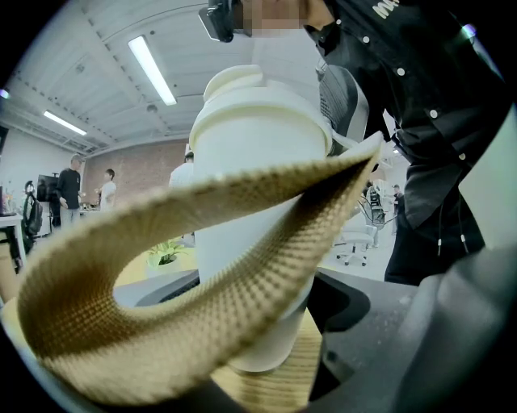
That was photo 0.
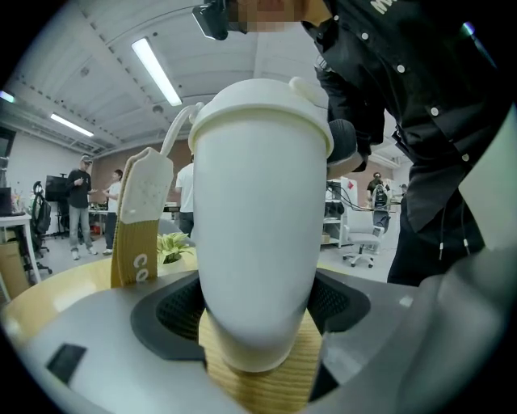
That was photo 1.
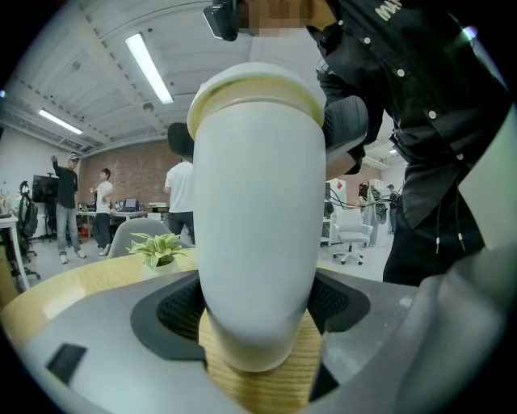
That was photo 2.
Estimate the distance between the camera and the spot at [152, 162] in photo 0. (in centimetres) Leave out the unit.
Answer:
239
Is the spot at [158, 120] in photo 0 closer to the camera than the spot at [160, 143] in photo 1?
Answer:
yes
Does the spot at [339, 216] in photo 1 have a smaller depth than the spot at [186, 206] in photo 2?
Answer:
no
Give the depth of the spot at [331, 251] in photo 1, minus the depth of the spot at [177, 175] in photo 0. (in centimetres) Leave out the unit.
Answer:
91
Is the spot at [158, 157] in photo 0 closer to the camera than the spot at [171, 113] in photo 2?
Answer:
no
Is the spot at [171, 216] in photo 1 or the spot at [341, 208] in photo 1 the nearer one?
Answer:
spot at [171, 216] in photo 1
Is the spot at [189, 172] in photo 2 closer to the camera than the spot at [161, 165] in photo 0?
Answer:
yes
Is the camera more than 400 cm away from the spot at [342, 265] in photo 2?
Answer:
no
